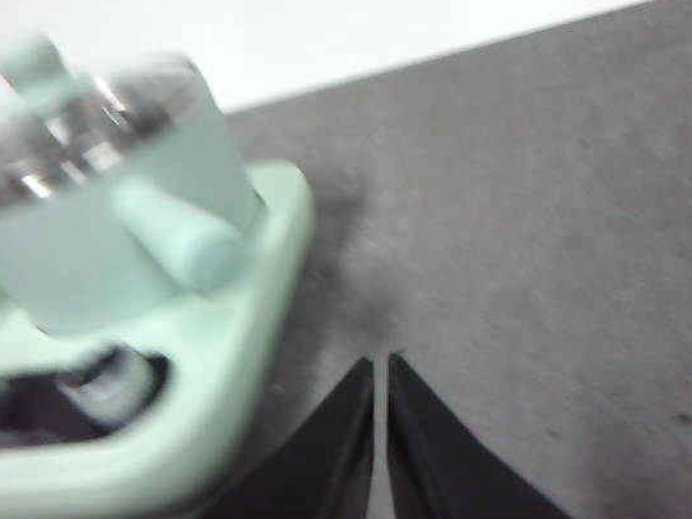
### Suppose a fan blew on the lid at (80,111) from the side that faces away from the centre of the picture. Which way would it get pushed, left or right?
Options: left | right
right

### If you index the photo as a matrix with rows counted from the top, does the small steamer at (111,225) sit in an earlier row than the lid at (80,111)?
Options: yes | no
no

### To hold on to the small steamer at (111,225) for as long as possible while panning, which way should the camera go, right or left?
Options: right | left
left

